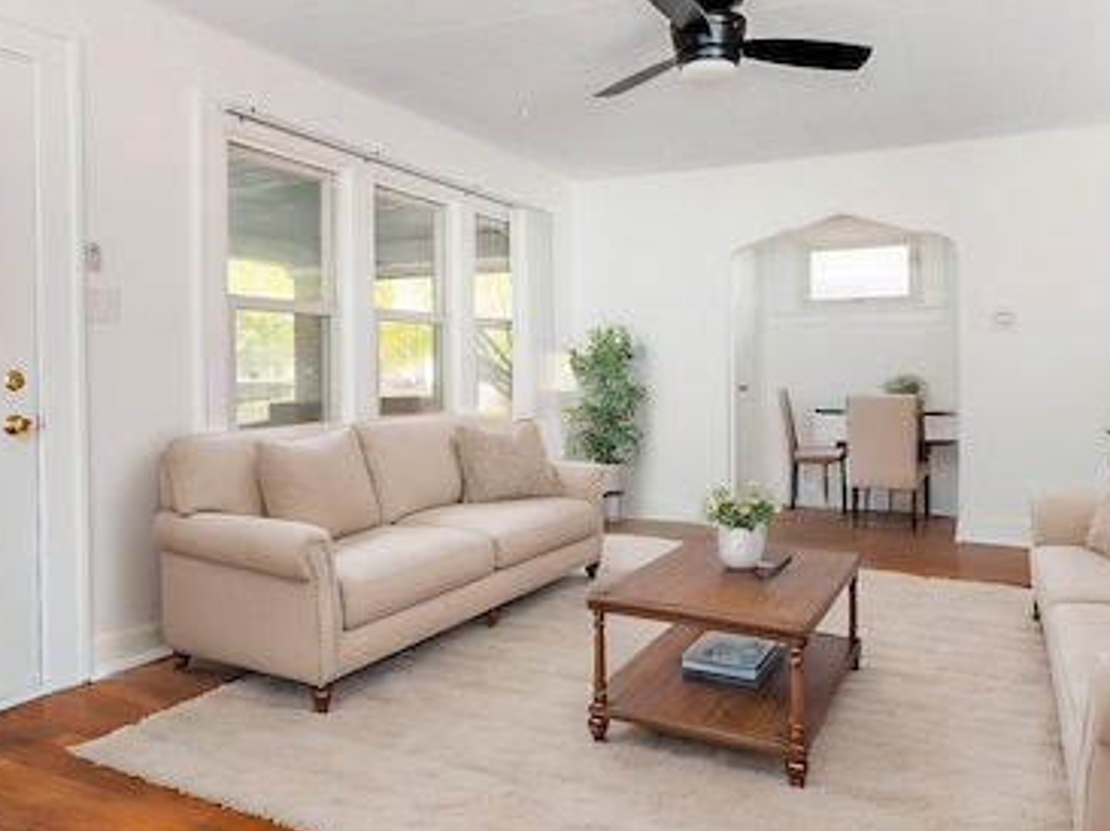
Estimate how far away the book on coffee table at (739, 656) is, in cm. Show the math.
Endpoints: (683, 652), (779, 667)
Actual size: about 32.7 cm
Size in the image = sqrt((779 - 683)^2 + (667 - 652)^2) = 97 px
Focal length: about 880 px
Depth = focal length * actual size / size in the image = 880 * 32.7 / 97 = 296.7 cm
